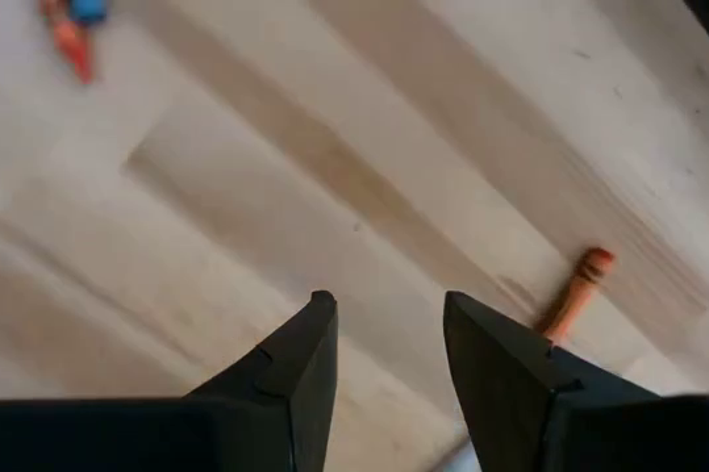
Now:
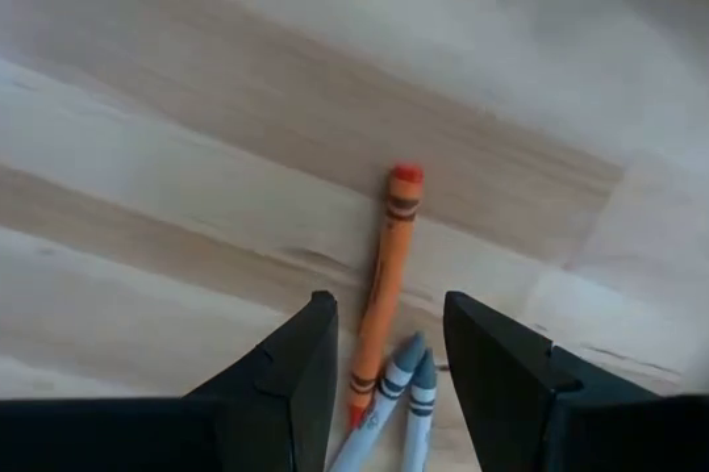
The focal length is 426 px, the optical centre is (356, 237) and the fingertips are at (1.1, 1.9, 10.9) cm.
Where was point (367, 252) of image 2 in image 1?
[552, 297]
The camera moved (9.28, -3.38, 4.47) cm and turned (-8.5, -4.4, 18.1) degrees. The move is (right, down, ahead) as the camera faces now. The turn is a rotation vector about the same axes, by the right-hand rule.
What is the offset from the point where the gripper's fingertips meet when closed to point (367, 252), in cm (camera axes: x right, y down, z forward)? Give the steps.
Match in image 1: (552, 297)
Lens distortion: small
Corrected for the turn = (552, 297) rotated by (8.5, 4.4, -18.1) degrees = (592, 164)
Parallax in x = 592 - 367 = 225 px
Pixels from centre = 592 - 356 = 236 px
Depth = (focal length * move right - pixels from centre * move ahead) / parallax = (426 * 9.28 - 236 * 4.47) / 225 = (3953.28 - 1054.92) / 225 = 2898.36 / 225 = 12.9 cm
Right of the camera = (x - centre x) * depth / focal length = (367 - 356) * 12.9 / 426 = 0.3 cm
Down from the camera = (y - centre y) * depth / focal length = (252 - 237) * 12.9 / 426 = 0.5 cm
Offset = (right, down, depth) - fingertips = (0.3, 0.5, 12.9) - (1.1, 1.9, 10.9) = (-0.8, -1.4, 2.0) cm
Between the fingers? no
